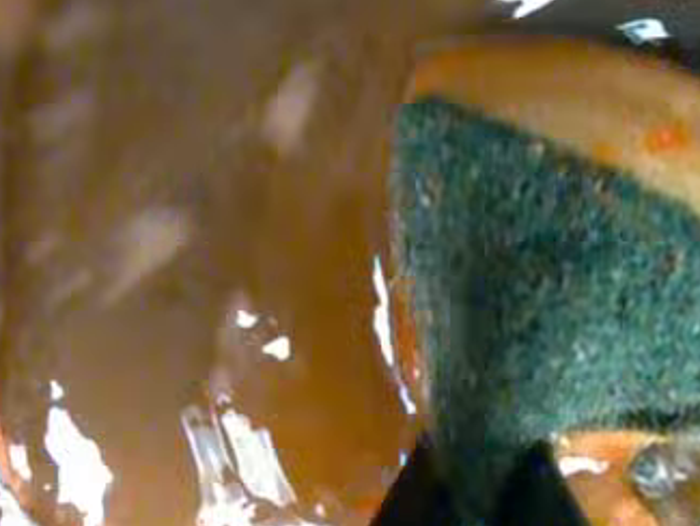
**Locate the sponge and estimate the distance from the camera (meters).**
(614, 268), 0.078 metres

